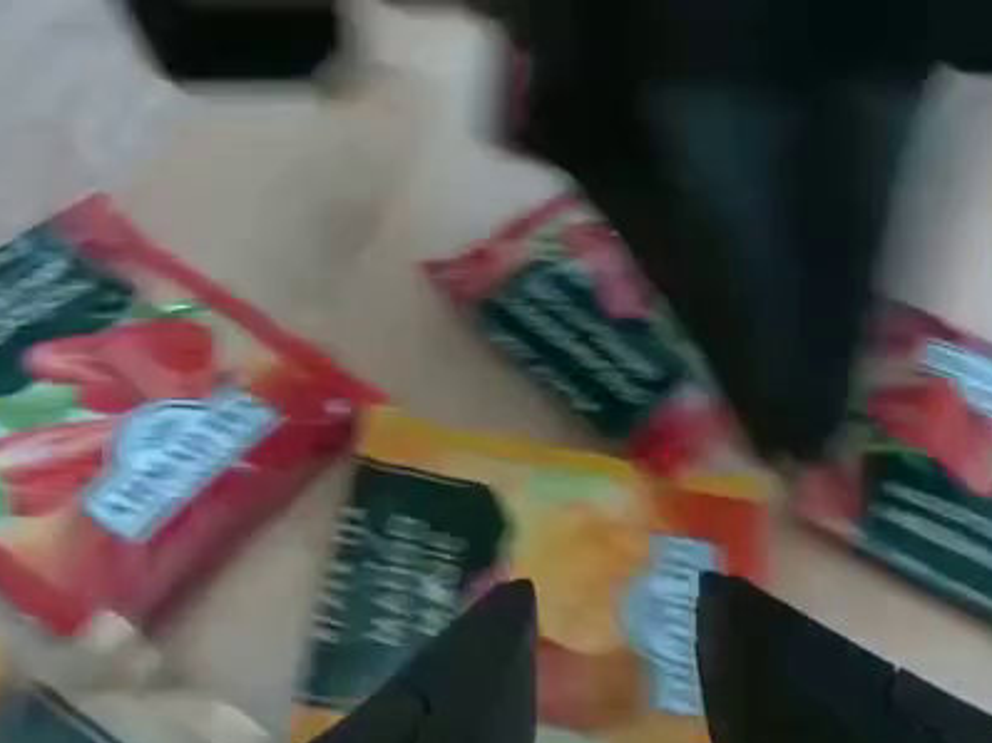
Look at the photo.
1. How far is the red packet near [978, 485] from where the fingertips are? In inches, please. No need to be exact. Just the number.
4
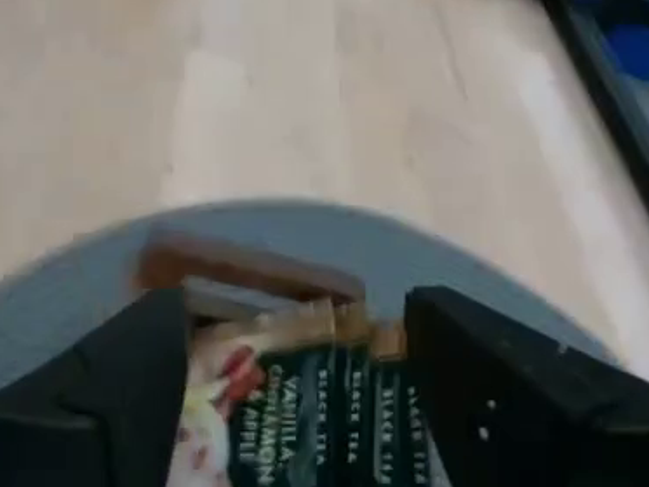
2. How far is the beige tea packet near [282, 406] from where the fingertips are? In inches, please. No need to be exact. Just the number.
2
